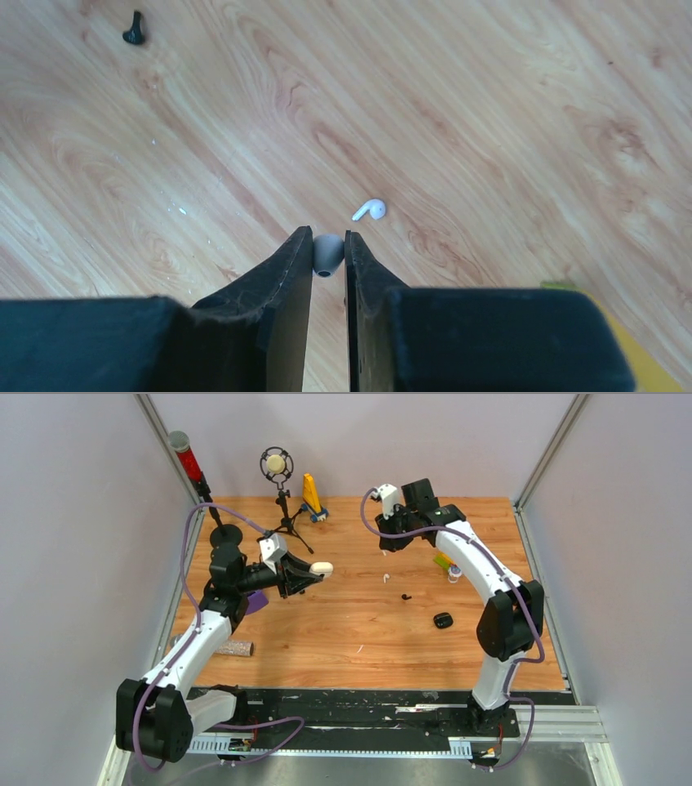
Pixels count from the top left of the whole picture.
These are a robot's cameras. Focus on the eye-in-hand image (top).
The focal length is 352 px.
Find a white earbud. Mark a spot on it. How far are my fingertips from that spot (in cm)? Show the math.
Where the fingertips would meet: at (328, 236), depth ≈ 14.9 cm
White earbud: at (376, 209), depth ≈ 31.5 cm
Forward = object depth − fingertip depth = 31.5 − 14.9 = 16.6 cm
Right of the fingertips ≈ 3.7 cm
Down from the fingertips ≈ -0.4 cm
Total distance = √(forward² + right² + down²) = √(16.6² + 3.7² + (-0.4)²) = 17.0 cm
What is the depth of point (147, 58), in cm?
32.2
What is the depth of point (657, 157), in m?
0.305
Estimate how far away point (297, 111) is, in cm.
31.9
